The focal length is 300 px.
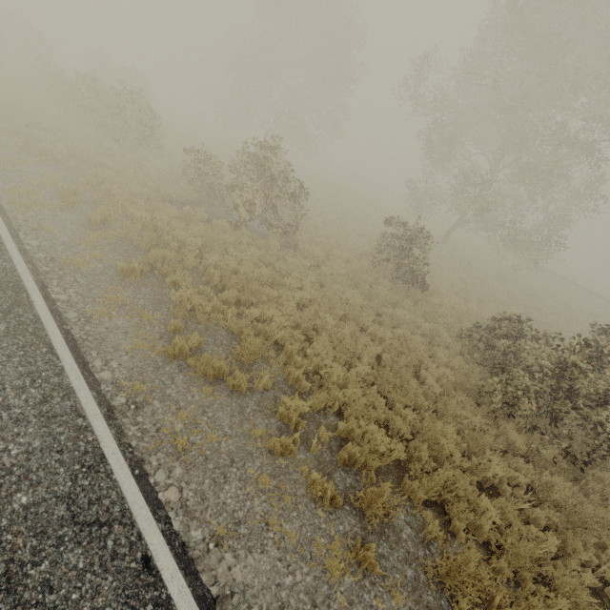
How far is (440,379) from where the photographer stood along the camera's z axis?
8.77 meters

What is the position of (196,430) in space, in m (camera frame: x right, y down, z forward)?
(-1.70, 1.97, 4.80)

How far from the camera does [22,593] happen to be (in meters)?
2.81

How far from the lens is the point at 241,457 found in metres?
4.81

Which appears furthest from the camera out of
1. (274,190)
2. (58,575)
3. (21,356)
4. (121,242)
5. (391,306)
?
(274,190)

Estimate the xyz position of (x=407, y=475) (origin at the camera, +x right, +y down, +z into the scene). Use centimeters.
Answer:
(184, 306, 548)

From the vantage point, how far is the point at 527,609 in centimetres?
404

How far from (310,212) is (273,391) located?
44.2 ft

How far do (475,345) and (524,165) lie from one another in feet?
43.0

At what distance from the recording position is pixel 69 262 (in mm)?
7246

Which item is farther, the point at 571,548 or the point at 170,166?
the point at 170,166

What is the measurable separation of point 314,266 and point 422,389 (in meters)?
7.14

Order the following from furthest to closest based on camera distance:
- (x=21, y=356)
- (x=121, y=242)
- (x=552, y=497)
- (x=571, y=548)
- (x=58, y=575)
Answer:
(x=121, y=242) > (x=552, y=497) > (x=571, y=548) > (x=21, y=356) > (x=58, y=575)

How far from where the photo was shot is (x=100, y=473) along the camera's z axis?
384 cm

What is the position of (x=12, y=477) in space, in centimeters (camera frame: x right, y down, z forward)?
(-333, 196, 347)

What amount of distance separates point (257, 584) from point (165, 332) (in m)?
4.63

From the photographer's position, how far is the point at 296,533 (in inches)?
166

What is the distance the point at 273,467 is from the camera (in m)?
4.86

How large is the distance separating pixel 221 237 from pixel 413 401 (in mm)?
7786

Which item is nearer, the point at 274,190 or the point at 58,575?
the point at 58,575

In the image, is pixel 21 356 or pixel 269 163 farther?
pixel 269 163

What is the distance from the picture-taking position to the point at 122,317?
6383mm
